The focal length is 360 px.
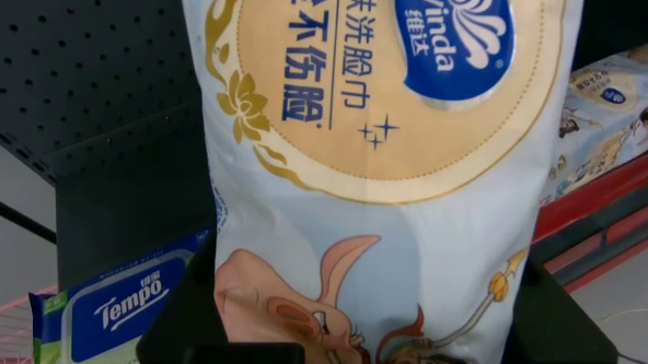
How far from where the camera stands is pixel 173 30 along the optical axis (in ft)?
1.29

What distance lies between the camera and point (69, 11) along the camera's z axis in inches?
13.66

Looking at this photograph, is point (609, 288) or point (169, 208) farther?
point (609, 288)

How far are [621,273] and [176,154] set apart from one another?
150.4 cm

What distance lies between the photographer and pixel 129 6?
36.2cm

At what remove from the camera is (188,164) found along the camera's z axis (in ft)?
1.48

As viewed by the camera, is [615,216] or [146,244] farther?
[615,216]

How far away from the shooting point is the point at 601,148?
12.31 inches

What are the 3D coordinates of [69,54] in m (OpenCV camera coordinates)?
(-0.259, -0.130, 0.370)

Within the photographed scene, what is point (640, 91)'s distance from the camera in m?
0.32

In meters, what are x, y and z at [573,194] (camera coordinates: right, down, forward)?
(0.265, 0.013, 0.385)

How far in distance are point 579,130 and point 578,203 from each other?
0.427 feet

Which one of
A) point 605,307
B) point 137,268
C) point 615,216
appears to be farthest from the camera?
point 605,307

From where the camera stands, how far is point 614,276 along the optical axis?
1.25 m

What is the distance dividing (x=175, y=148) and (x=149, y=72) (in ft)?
0.32

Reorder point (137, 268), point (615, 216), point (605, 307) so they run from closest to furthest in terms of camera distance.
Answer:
point (137, 268), point (615, 216), point (605, 307)

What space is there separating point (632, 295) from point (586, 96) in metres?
1.29

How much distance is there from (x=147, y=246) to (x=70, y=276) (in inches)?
3.14

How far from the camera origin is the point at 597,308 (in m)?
1.21

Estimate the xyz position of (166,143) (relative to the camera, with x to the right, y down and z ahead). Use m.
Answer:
(-0.208, -0.050, 0.478)

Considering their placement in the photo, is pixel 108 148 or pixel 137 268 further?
pixel 108 148

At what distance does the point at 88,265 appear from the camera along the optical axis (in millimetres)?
379

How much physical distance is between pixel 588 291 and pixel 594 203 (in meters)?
1.09
